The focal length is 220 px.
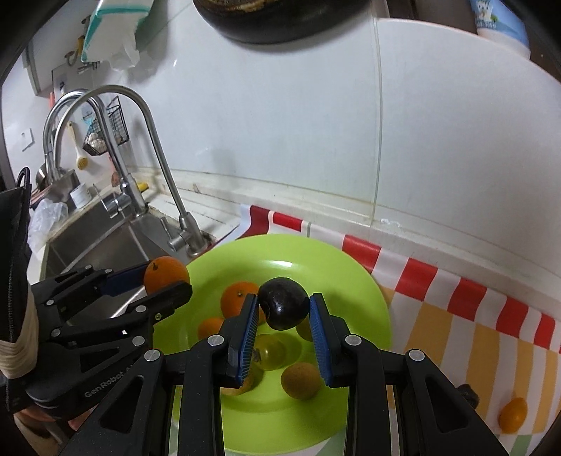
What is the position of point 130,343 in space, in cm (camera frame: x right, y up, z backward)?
(-7.6, -5.1, -7.9)

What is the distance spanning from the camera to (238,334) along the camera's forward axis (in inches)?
3.21

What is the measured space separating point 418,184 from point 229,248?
0.21m

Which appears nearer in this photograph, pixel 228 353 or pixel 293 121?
pixel 228 353

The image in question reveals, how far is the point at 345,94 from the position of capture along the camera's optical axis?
0.15 meters

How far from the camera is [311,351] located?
15.7 cm

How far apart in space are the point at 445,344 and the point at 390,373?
0.457 ft

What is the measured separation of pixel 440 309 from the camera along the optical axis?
0.16 meters

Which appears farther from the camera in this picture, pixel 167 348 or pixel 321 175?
pixel 321 175

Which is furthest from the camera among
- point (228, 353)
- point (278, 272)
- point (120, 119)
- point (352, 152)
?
point (120, 119)

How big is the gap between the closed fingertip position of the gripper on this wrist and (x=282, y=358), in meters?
0.05

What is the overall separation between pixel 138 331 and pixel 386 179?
226 mm

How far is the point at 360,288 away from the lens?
182 millimetres

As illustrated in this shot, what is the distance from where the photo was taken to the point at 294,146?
0.22 metres

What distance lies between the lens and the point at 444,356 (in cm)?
12.9

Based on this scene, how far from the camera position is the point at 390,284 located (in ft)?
0.65

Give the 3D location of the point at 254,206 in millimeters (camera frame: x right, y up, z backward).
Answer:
(-39, 48, -289)

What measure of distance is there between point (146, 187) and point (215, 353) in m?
0.62

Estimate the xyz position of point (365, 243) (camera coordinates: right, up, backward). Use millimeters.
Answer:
(86, -2, -215)

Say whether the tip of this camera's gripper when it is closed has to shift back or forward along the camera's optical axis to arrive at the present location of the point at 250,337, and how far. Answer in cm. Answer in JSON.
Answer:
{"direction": "back", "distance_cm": 4.4}

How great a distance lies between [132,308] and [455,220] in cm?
26.9

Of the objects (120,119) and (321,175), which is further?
(120,119)

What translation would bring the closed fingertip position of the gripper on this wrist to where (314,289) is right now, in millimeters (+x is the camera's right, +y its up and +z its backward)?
(29, -9, -72)

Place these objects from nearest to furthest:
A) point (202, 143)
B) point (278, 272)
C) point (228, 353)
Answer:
point (228, 353) < point (278, 272) < point (202, 143)

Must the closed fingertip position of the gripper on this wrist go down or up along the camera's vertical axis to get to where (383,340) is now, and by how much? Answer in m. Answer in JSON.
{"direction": "down", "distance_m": 0.039}

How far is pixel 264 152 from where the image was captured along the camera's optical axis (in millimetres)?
248

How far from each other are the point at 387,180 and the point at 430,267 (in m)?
0.10
